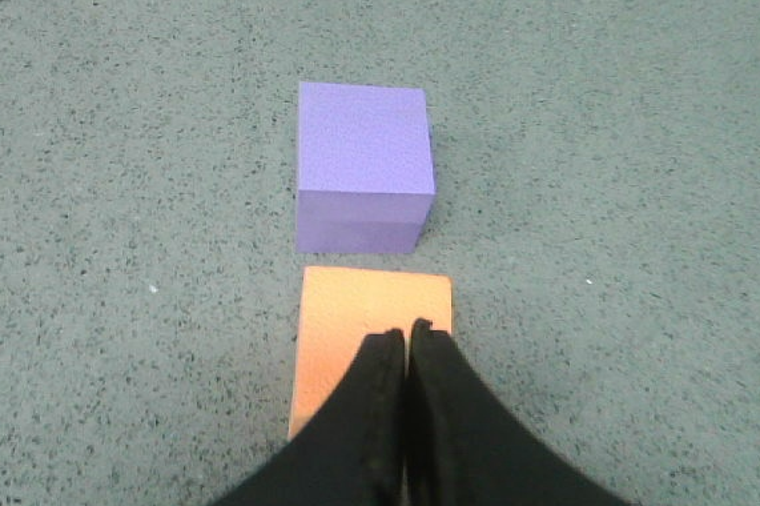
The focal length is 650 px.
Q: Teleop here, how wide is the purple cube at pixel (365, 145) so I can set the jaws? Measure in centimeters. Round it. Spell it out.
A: Six centimetres
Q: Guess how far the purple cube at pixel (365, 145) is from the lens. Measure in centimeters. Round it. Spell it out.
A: Thirty centimetres
